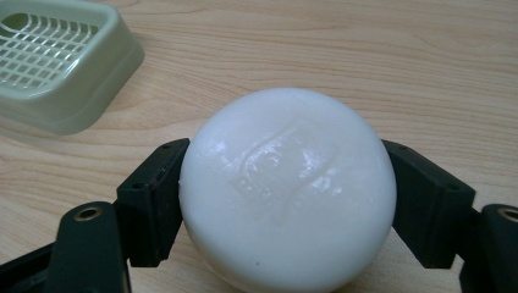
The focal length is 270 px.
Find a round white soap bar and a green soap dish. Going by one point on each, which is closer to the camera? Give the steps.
Round white soap bar: at (288, 182), depth ≈ 6.9 cm
Green soap dish: at (49, 45), depth ≈ 19.2 cm
Compare the depths: 6.9 < 19.2
Closer to the camera: round white soap bar
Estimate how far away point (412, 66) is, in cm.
16.6
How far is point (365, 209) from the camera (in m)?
0.067
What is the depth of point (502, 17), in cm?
18.0
